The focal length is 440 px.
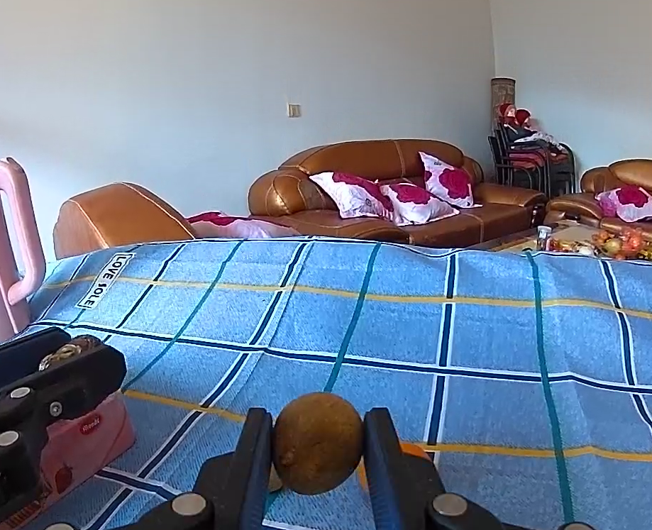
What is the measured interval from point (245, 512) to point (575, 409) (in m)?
0.25

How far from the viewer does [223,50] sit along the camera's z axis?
2.42 m

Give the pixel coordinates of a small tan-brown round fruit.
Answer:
[318,453]

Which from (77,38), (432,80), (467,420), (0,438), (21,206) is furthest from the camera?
(432,80)

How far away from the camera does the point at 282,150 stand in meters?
2.82

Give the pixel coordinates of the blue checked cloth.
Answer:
[487,388]

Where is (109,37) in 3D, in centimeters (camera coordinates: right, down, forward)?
(-118.6, -131.1, 198.5)

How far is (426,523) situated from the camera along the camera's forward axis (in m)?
0.07

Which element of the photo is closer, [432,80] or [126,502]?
[126,502]

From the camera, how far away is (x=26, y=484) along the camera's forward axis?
0.253 feet

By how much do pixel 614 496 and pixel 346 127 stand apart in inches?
123.23

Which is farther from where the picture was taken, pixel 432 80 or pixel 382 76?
pixel 432 80

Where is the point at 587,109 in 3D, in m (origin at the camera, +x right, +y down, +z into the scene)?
(2.457, -1.523, 3.393)

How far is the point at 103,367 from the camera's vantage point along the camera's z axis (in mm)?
144

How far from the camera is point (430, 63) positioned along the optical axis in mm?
3487

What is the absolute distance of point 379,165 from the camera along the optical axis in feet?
9.60

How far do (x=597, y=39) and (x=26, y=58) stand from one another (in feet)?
14.60

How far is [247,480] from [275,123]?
2854 millimetres

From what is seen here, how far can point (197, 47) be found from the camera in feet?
7.59
